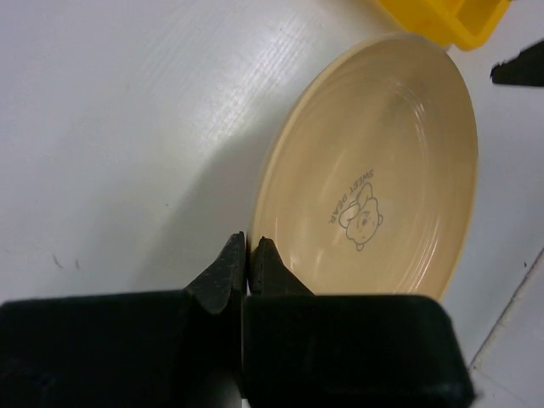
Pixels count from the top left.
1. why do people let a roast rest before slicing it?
resting helps the meat hold on to its juices when it's cut.
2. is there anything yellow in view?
yes, near the top edge
3. From where the camera stands, is the pale orange plate at <375, 144> or the spot at pixel <215, 168> closer?
the pale orange plate at <375, 144>
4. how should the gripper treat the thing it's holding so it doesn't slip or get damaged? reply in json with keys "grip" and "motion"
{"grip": "firm but gentle on the rim", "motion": "slow and steady, lower it flat before letting go"}
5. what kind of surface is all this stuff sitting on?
a smooth, whitish surface
